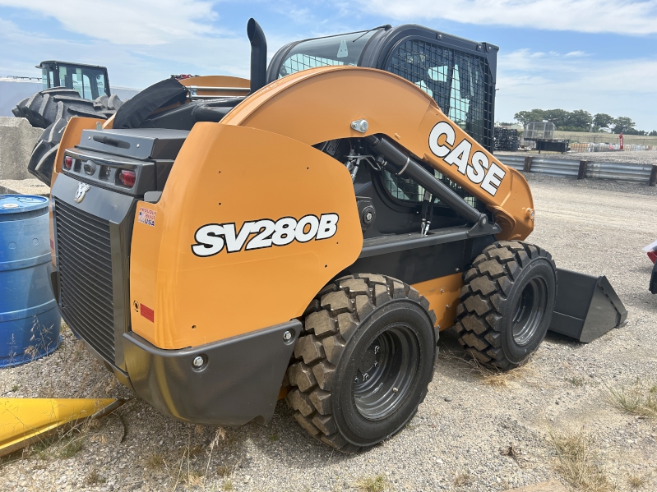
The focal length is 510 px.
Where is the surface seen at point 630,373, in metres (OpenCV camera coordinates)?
(2.33, 0.98, 3.91)

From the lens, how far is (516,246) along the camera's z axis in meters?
3.75

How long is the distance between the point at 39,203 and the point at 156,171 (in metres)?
2.03

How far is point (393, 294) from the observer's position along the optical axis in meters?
2.69

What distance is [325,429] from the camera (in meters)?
2.50

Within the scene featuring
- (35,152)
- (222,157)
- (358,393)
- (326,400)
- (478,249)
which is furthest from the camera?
(35,152)

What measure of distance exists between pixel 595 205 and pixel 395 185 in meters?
11.4

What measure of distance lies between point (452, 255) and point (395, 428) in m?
1.39

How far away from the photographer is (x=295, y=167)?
2301 millimetres

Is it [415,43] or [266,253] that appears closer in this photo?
[266,253]

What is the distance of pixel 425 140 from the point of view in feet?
10.1

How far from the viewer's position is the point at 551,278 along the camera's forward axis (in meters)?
4.03

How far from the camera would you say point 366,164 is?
9.89ft

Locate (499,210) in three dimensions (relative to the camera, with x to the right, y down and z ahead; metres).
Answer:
(1.29, -0.27, 3.81)

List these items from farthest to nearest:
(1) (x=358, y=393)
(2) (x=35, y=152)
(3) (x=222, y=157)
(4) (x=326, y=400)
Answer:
(2) (x=35, y=152)
(1) (x=358, y=393)
(4) (x=326, y=400)
(3) (x=222, y=157)

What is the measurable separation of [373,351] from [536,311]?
183 cm

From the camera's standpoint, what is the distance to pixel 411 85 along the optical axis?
116 inches

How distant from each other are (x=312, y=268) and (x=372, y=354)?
799 millimetres

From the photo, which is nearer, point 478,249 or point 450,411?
point 450,411

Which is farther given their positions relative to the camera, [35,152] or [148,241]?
[35,152]

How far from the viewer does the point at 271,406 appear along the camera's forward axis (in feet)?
8.08

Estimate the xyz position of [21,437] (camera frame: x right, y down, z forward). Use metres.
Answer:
(-1.58, 0.99, 2.61)

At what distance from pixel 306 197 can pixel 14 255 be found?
235 centimetres
